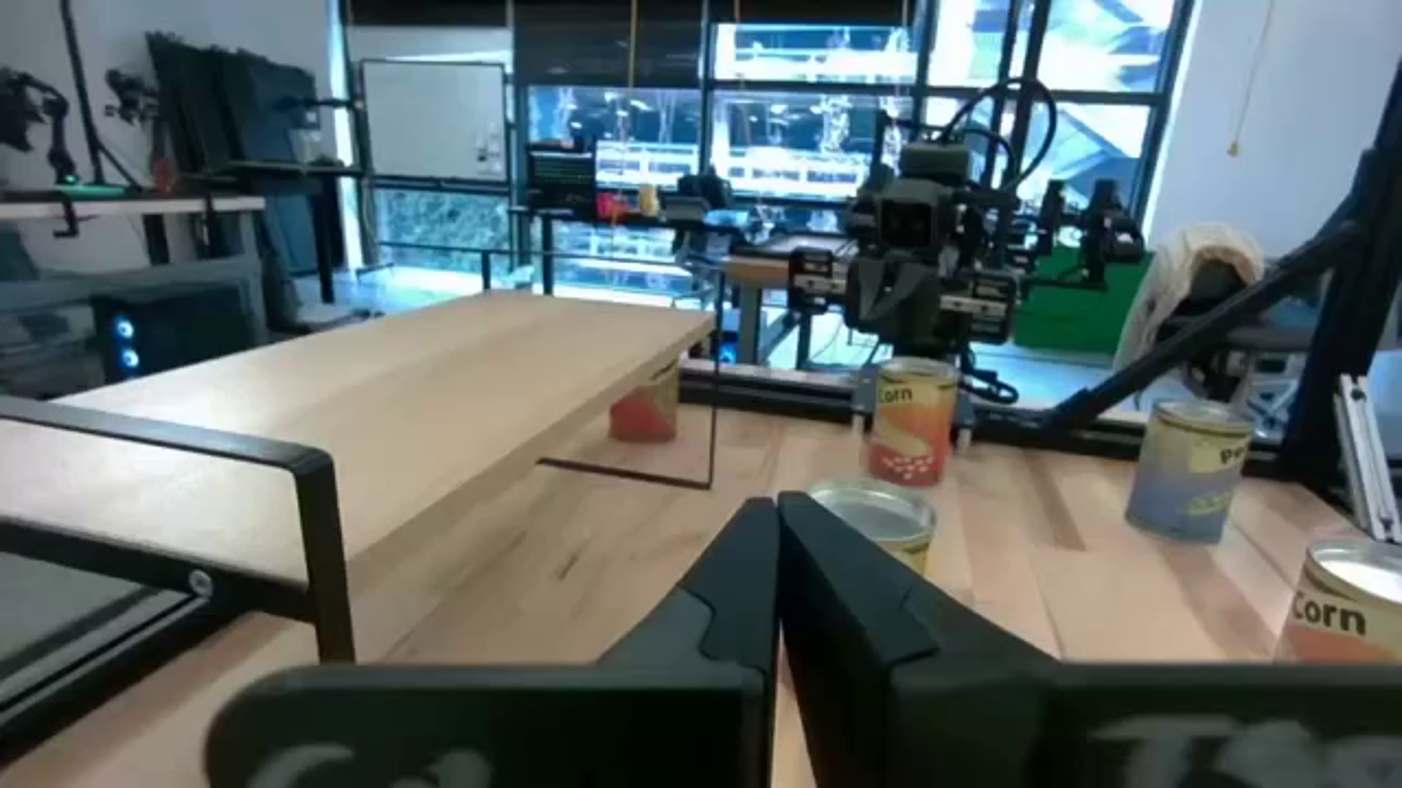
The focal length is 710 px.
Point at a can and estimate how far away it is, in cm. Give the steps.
Location: (1199, 434)
Edge pixels: (1170, 535), (1206, 404)
Size in the image = √((1206 - 1170)² + (535 - 404)²) = 136 px
Real size ≈ 10.3 cm
Distance = focal length × real size / size in the image = 710 × 10.3 / 136 = 53.8 cm
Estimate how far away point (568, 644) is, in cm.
38.9
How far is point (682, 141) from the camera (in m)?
4.140
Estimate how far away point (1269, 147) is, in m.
3.406
